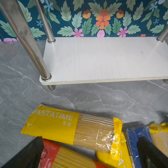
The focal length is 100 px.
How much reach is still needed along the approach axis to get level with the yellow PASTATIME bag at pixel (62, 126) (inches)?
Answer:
5.2
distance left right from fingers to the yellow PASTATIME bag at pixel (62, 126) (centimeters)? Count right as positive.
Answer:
-7.4
